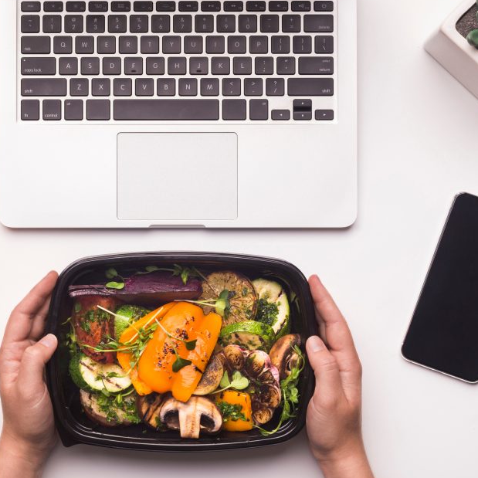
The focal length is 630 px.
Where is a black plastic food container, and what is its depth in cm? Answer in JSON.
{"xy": [139, 432], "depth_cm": 51.8}
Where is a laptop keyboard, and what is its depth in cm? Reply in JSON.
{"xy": [177, 59], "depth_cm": 52.4}
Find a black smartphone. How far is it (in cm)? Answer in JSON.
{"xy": [467, 288], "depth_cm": 55.2}
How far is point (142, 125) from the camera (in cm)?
52.7
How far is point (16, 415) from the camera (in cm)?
51.9
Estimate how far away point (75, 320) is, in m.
0.523
